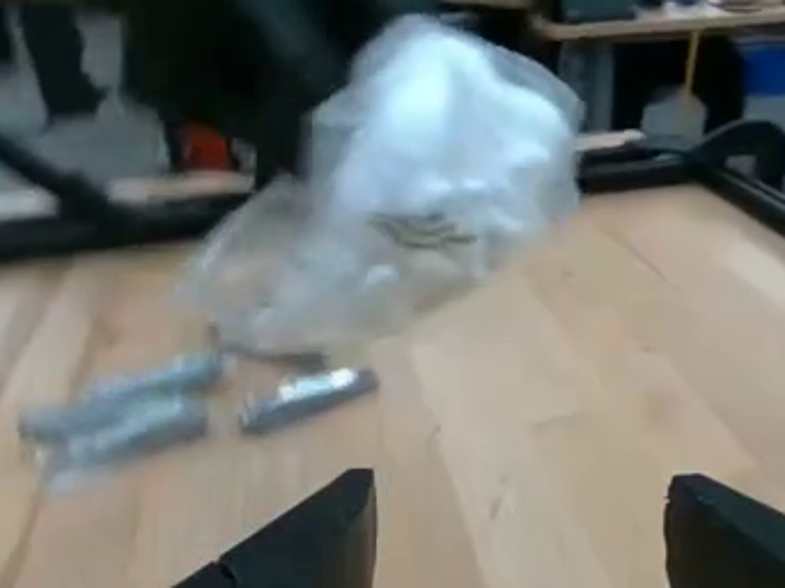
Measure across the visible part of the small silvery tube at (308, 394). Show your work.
Real size: about 7.8 cm
Endpoints: (239, 422), (371, 370)
Size in the image = sqrt((371 - 239)^2 + (422 - 370)^2) = 142 px
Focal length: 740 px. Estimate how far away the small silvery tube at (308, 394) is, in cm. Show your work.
Distance from the camera = focal length * real size / size in the image = 740 * 7.8 / 142 = 40.6 cm
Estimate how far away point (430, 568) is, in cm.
29.9
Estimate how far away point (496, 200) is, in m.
0.150
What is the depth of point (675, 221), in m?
0.600
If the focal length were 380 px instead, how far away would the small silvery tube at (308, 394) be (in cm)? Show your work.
Distance from the camera = focal length * real size / size in the image = 380 * 7.8 / 142 = 20.9 cm
